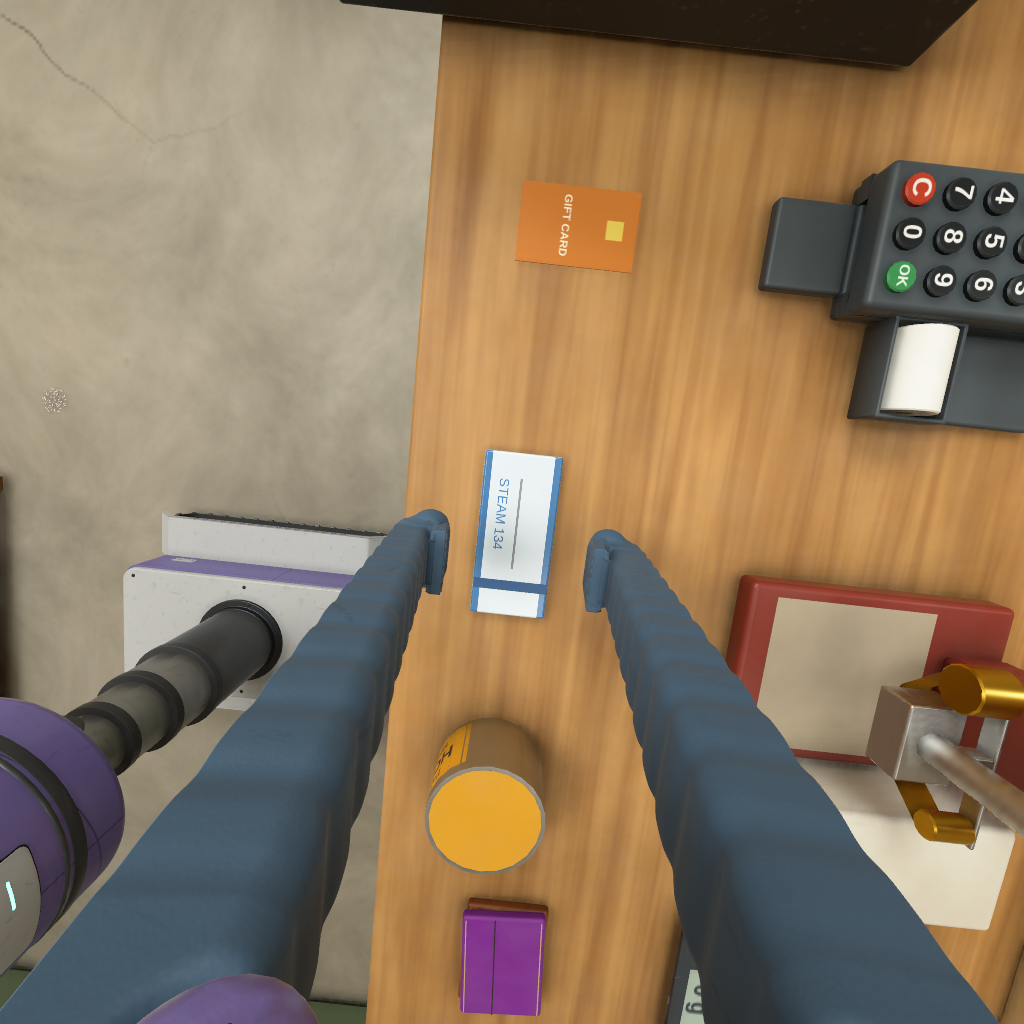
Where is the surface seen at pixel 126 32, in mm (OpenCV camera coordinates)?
(-926, -1152, 1136)

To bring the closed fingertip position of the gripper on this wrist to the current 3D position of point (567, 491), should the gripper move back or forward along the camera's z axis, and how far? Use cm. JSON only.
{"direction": "forward", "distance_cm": 6.8}

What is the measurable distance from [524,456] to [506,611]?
124 millimetres

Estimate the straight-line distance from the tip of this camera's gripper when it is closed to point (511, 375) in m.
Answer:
0.144

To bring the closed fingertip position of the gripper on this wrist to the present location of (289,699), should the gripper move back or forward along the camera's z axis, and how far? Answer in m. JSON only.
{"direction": "back", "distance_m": 0.208}

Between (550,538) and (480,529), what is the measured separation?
55mm

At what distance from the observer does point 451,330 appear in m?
0.353

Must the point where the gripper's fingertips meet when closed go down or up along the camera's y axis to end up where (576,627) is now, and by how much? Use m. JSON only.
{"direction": "down", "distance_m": 0.065}

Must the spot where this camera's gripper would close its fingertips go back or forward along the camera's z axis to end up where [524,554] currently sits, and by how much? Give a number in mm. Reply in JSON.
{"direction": "forward", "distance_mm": 70}

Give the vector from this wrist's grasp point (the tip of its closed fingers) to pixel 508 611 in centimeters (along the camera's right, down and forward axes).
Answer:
(-0.6, 5.0, 7.7)

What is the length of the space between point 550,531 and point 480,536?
0.180 ft

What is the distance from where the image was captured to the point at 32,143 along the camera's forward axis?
1174 mm

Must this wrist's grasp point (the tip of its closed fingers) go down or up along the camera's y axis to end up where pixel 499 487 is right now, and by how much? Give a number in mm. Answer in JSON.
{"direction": "up", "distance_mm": 48}

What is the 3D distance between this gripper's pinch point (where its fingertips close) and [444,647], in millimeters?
134

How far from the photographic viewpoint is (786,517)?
0.370 m

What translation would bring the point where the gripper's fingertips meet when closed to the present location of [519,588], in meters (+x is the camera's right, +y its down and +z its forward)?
(0.003, 0.031, 0.074)

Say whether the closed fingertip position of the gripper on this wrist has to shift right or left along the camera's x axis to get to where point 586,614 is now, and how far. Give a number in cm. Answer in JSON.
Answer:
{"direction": "right", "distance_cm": 5.7}

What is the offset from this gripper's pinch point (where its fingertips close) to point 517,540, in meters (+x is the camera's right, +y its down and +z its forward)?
(0.001, -0.007, 0.069)

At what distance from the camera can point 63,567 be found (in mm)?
1331

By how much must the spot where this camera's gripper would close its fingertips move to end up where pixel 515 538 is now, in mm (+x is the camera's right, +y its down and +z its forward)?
(0, -9, 68)
